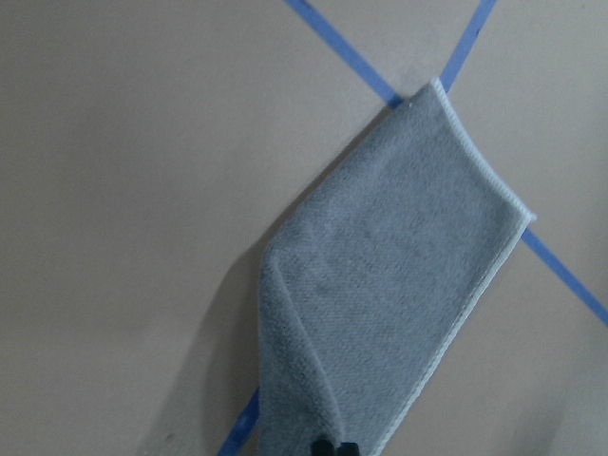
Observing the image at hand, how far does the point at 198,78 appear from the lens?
0.210 metres

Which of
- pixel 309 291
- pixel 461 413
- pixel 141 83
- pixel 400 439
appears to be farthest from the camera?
pixel 461 413

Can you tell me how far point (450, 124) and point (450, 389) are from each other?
0.163m

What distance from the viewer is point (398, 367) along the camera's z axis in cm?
24.9

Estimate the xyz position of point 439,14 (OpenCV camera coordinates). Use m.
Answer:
(0.085, -0.135, 0.276)

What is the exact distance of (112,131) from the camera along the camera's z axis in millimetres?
193

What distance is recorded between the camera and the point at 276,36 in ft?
0.748

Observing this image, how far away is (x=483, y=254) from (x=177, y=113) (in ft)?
0.659

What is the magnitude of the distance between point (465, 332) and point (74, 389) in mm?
218

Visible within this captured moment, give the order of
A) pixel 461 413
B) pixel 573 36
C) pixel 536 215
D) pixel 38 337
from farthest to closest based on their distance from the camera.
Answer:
pixel 573 36
pixel 536 215
pixel 461 413
pixel 38 337

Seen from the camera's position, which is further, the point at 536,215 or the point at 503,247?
the point at 536,215

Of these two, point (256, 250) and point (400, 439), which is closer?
point (256, 250)

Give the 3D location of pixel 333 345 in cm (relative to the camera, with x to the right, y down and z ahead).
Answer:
(1.6, 6.1, 23.1)

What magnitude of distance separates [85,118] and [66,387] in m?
0.113

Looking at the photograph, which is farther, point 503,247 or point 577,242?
point 577,242

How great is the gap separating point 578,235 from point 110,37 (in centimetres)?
33.0

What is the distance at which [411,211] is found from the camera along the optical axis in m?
0.259

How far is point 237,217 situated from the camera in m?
0.215

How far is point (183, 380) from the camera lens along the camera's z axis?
20.1 cm

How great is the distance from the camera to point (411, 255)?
0.257 m

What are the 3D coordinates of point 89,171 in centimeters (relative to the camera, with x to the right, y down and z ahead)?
(-9.2, -2.5, 18.9)

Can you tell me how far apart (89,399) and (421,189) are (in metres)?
0.202

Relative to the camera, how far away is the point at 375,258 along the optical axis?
9.70 inches
